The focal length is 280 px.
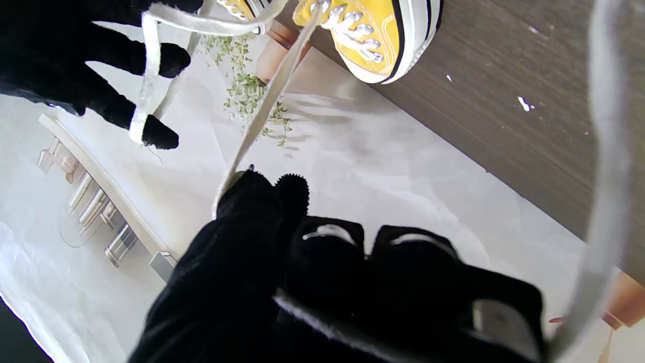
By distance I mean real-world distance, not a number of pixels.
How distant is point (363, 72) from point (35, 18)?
0.218m

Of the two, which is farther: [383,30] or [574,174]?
[574,174]

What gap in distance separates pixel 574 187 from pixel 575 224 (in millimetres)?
134

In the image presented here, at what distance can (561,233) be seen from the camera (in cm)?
40.8

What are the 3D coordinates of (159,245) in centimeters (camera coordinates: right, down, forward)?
(-36.4, 11.7, 65.4)

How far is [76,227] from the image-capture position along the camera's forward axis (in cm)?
73.2

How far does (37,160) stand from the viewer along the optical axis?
0.752m

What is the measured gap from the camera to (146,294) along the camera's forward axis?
26.53 inches

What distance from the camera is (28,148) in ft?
2.479

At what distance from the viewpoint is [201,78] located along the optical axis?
0.589m

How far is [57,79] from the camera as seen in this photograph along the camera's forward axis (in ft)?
0.532

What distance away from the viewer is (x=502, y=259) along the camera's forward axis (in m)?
0.440

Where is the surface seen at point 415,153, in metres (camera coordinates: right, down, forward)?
(0.175, -0.072, 0.464)

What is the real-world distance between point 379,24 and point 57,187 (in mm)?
933

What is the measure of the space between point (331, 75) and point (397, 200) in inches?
10.08

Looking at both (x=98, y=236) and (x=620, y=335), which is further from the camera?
(x=98, y=236)

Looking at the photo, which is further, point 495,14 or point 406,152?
point 406,152

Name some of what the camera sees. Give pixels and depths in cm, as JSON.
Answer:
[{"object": "yellow sneaker", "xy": [373, 46], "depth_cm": 19.5}]
